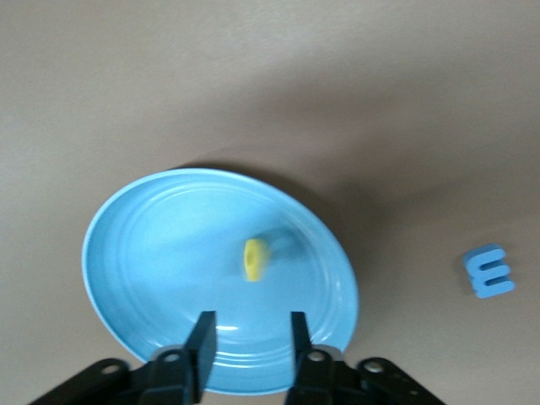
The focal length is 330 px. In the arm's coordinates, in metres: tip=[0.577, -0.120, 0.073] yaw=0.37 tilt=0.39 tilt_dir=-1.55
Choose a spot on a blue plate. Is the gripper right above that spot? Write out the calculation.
Blue plate: at (151, 253)
Going straight down, the gripper lands at: (271, 251)
Offset right in the picture ~ -0.090 m
Offset up in the picture ~ -0.009 m
Picture right, in the arm's axes = (cos(yaw), sin(yaw)) = (cos(0.37), sin(0.37)) = (0.932, 0.362)
Picture up, in the arm's axes = (-sin(yaw), cos(yaw)) = (-0.362, 0.932)
Move = offset right * picture right + offset up * picture up = -0.090 * (0.932, 0.362) + (-0.009) * (-0.362, 0.932) = (-0.081, -0.041) m
New position = tip + move = (0.577, -0.120) + (-0.081, -0.041) = (0.496, -0.161) m
Length of the move = sqrt((-0.081)**2 + (-0.041)**2) = 0.091 m
Lined up (within 0.02 m)? 0.091 >= 0.02, so no
